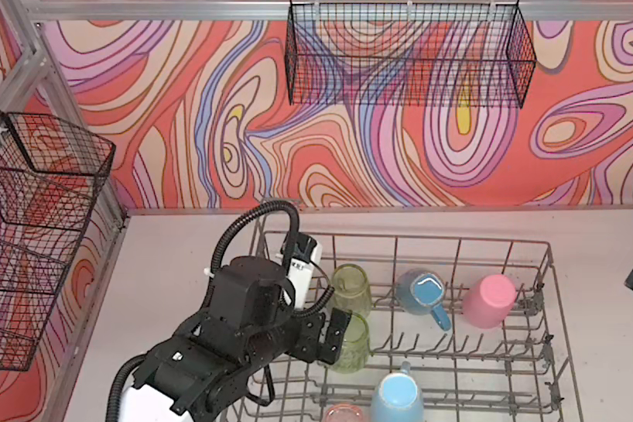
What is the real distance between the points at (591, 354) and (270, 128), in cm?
73.6
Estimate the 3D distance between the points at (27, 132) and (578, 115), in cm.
100.9
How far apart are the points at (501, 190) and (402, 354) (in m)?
0.497
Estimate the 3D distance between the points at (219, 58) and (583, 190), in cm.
81.4
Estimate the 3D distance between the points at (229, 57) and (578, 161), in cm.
73.2
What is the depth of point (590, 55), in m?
1.030
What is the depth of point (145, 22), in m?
0.959
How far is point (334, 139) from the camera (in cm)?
115.4
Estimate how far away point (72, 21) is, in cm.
95.5
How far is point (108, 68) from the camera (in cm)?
102.3
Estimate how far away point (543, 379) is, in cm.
93.3
